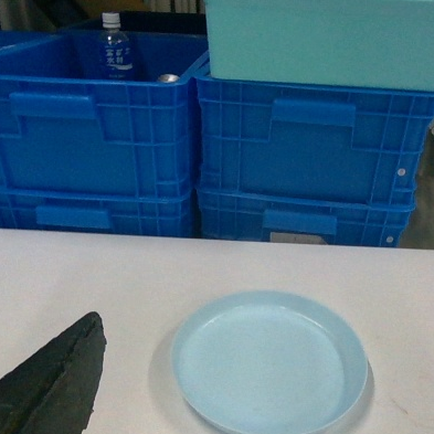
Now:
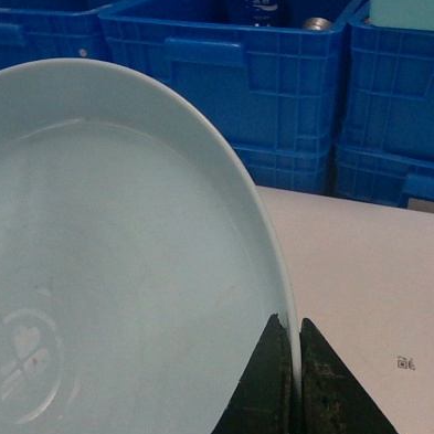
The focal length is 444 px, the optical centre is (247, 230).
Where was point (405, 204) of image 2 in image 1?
[268, 238]
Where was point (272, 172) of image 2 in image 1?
[136, 220]
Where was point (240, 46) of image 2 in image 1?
[90, 99]
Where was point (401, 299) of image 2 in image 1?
[268, 324]
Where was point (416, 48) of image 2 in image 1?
[255, 96]
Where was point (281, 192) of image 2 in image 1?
[147, 238]
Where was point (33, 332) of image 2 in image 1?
out of view
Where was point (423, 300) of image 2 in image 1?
[288, 322]
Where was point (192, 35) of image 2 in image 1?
[39, 90]
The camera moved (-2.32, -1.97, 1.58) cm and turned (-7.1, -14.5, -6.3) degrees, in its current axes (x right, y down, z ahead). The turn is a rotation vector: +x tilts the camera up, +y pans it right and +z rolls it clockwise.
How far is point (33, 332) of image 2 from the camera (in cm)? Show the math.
Same point in image 1: out of view, so can't triangulate
Estimated depth ~ 13.6 cm
